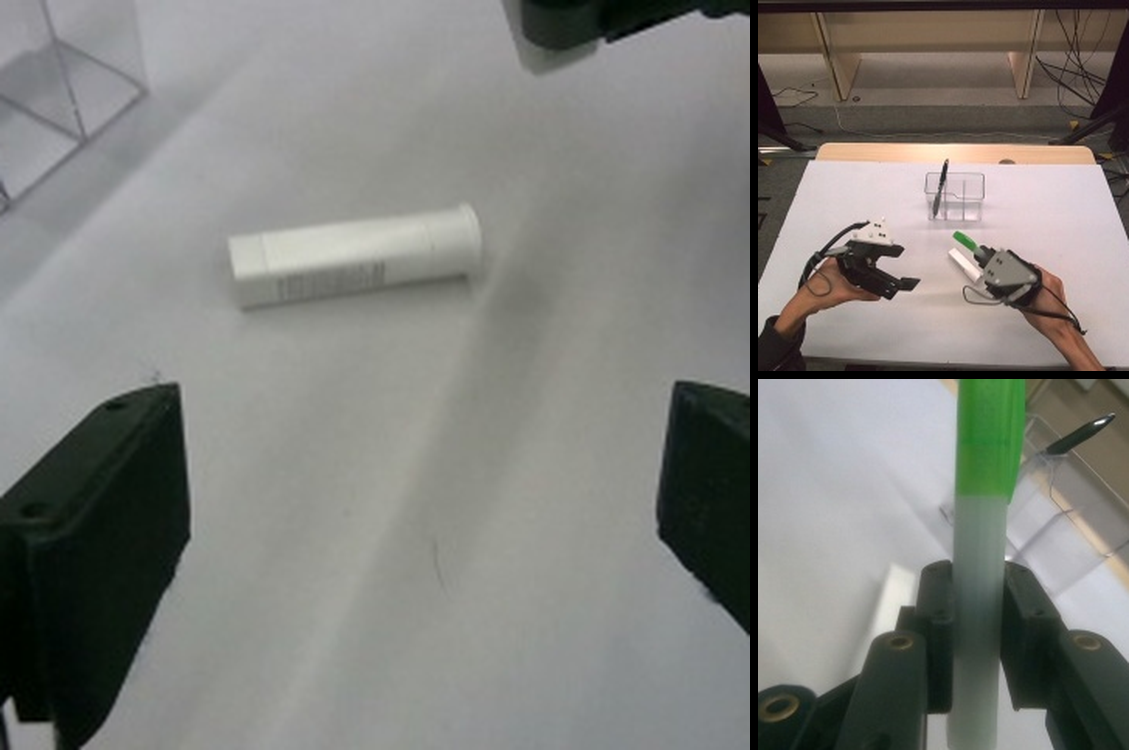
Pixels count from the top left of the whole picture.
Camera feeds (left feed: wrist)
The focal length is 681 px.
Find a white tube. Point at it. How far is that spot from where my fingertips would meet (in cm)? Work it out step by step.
Where the fingertips would meet: pixel (429, 420), depth ≈ 11.4 cm
White tube: pixel (354, 254), depth ≈ 23.7 cm
Forward = object depth − fingertip depth = 23.7 − 11.4 = 12.3 cm
Right of the fingertips ≈ -1.6 cm
Down from the fingertips ≈ -5.0 cm
Straight-line distance = √(forward² + right² + down²) = √(12.3² + (-1.6)² + (-5.0)²) = 13.4 cm
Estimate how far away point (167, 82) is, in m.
0.298
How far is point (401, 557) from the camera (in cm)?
20.8
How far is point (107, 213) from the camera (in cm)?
26.0
